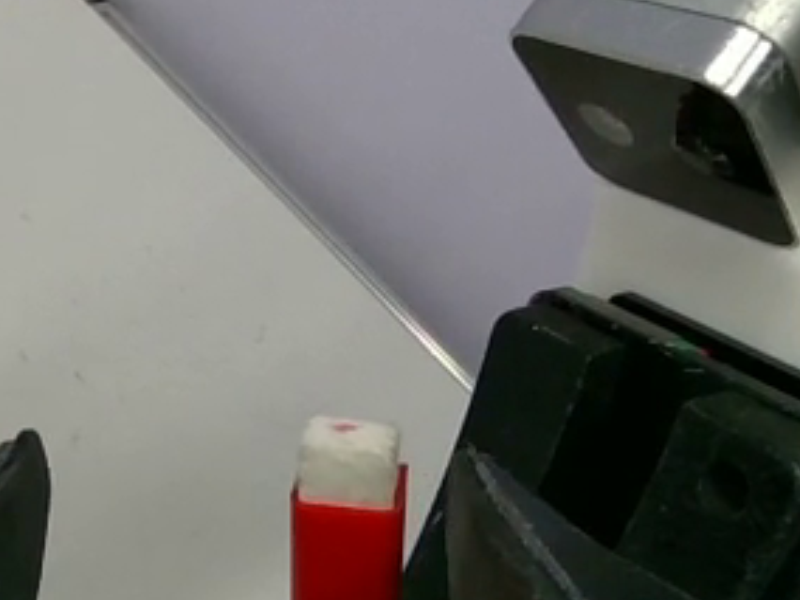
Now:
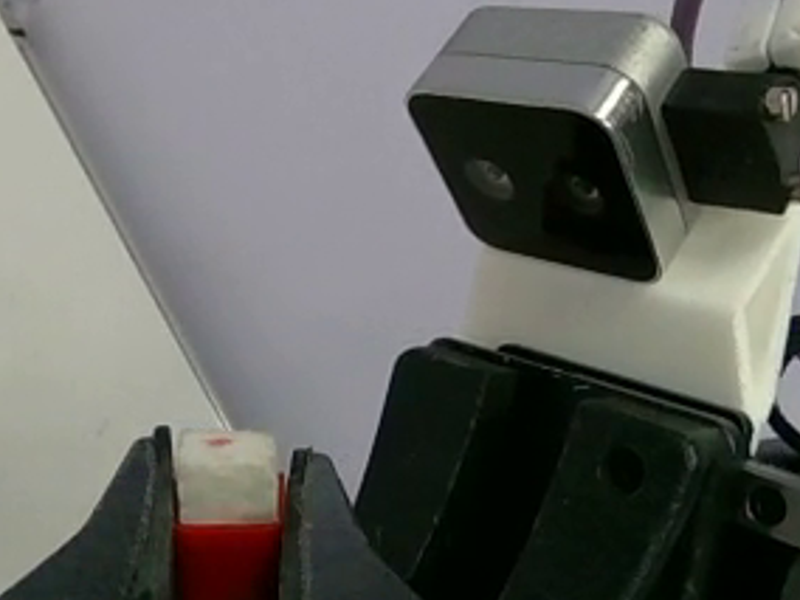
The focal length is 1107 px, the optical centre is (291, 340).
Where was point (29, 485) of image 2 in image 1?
[203, 405]
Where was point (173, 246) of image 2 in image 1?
[293, 147]
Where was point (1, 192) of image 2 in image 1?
[116, 154]
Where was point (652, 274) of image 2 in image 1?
moved
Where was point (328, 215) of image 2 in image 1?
[418, 74]
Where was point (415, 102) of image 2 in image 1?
moved
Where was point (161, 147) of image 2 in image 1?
[254, 60]
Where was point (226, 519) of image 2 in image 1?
on the gripper
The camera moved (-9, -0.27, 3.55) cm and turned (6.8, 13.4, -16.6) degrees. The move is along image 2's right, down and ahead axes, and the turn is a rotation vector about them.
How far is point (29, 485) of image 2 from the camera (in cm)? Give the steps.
Same point in image 1: (203, 405)
Lens distortion: small
Without the rotation = (203, 405) rotated by (-6.8, -13.4, 16.6) degrees = (-103, 475)
Parallax in x = -103 − 29 = -132 px
Pixels from centre = -103 − 291 = -394 px
Depth = (focal length × move right − pixels from centre × move ahead) ÷ parallax = (1107 × (-9) − (-394) × 3.55) ÷ (-132) = (-9963 − (-1398.7)) ÷ (-132) = -8564.3 ÷ (-132) = 64.9 cm
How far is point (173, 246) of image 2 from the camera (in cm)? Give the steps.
Same point in image 1: (293, 147)
Lens distortion: small
Without the rotation = (293, 147) rotated by (-6.8, -13.4, 16.6) degrees = (72, 247)
Parallax in x = 72 − 173 = -101 px
Pixels from centre = 72 − 291 = -219 px
Depth = (focal length × move right − pixels from centre × move ahead) ÷ parallax = (1107 × (-9) − (-219) × 3.55) ÷ (-101) = (-9963 − (-777.45)) ÷ (-101) = -9185.55 ÷ (-101) = 90.9 cm
